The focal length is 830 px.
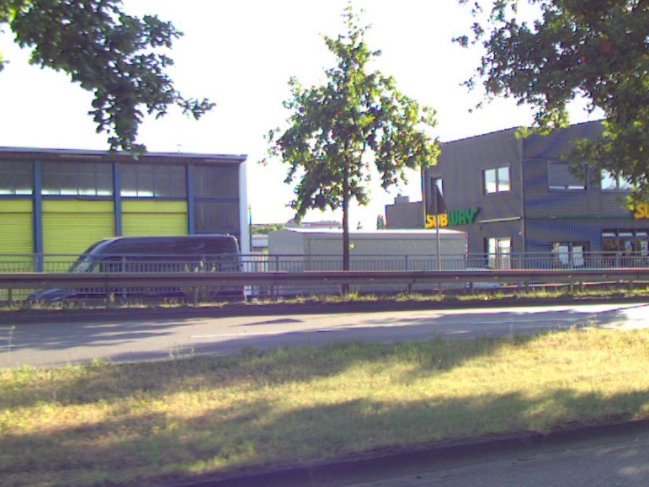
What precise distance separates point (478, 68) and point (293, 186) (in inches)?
385

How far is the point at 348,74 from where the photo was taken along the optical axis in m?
20.6

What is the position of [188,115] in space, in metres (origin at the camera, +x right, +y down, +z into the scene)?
(-1.07, -0.95, 6.42)

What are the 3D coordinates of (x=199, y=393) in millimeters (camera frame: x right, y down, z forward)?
(-1179, 1350, 7697)

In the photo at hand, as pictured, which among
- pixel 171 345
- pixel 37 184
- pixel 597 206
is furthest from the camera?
pixel 597 206

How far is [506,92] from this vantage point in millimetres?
11879

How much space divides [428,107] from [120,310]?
9.35m

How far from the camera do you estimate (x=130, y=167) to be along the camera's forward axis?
32715mm

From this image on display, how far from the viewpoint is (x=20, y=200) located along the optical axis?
3047cm

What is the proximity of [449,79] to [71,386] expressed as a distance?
23.6 feet

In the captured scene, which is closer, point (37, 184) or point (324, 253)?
point (324, 253)

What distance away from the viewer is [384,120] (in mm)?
20809

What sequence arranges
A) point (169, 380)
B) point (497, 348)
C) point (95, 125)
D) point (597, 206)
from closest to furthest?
point (95, 125), point (169, 380), point (497, 348), point (597, 206)

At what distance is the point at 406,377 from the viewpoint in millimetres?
8658

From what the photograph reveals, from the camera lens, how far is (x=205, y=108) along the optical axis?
6422 millimetres

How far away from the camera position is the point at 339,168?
20.9 metres

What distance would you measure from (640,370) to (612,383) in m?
1.19

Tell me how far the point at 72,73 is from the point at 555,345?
7.48 metres

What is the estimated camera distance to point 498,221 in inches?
1515

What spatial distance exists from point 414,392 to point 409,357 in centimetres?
235

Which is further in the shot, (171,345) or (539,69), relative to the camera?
(171,345)

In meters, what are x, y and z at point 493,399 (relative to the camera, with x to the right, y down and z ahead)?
(1.40, 1.25, 7.03)

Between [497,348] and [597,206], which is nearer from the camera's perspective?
[497,348]
